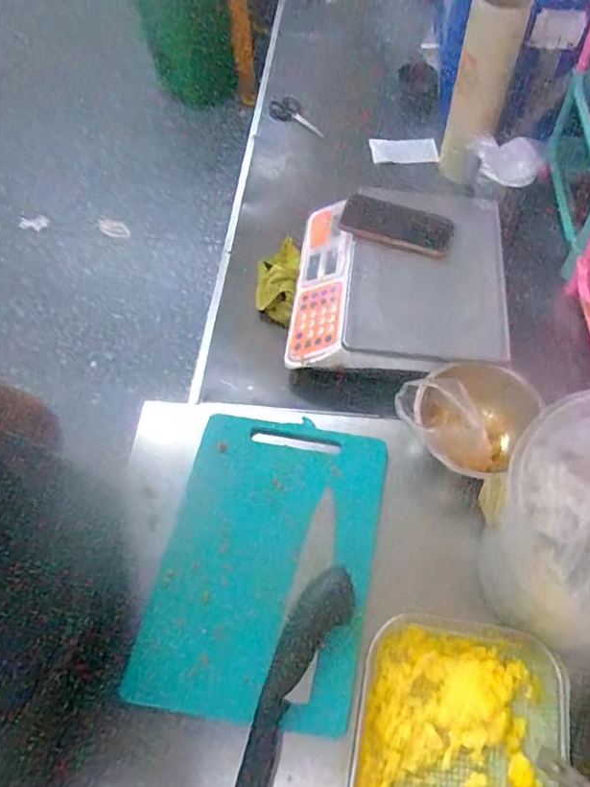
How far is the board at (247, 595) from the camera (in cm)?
70.3
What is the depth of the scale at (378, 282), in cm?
87.1
